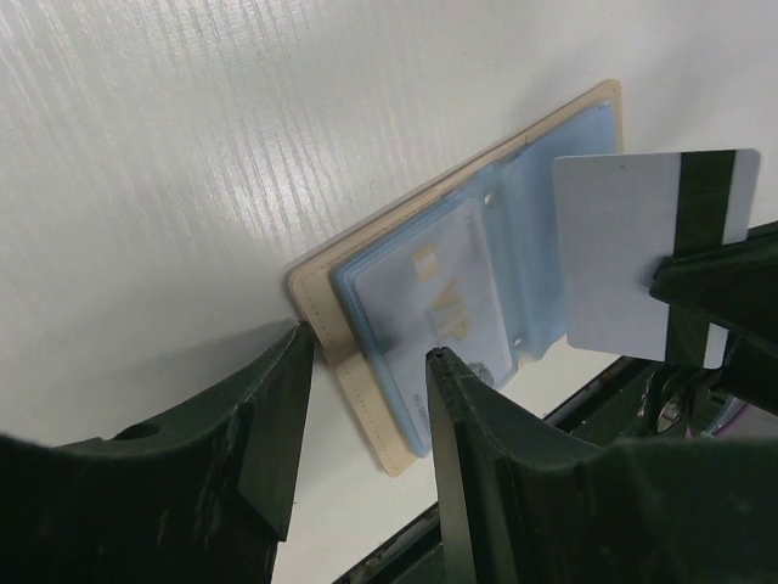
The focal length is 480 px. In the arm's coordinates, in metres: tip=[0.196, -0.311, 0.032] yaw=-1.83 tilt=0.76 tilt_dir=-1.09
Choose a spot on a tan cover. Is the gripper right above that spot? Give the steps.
Tan cover: pixel (314, 295)
Where the gripper would land: (349, 341)
Offset right in the image ≈ -0.011 m
Offset up in the image ≈ 0.019 m
Image right, in the arm's axes = (cos(yaw), sin(yaw)) = (cos(-1.83), sin(-1.83)) = (-0.256, -0.967)
Image up, in the arm's axes = (-sin(yaw), cos(yaw)) = (0.967, -0.256)
Move = offset right · image right + offset up · image up = -0.011 · (-0.256, -0.967) + 0.019 · (0.967, -0.256) = (0.021, 0.006) m
New position = tip + move = (0.196, -0.311) + (0.021, 0.006) = (0.217, -0.305) m
Length of the move = √(0.021² + 0.006²) = 0.022 m
Lined up (within 0.02 m)? 0.022 ≥ 0.02, so no
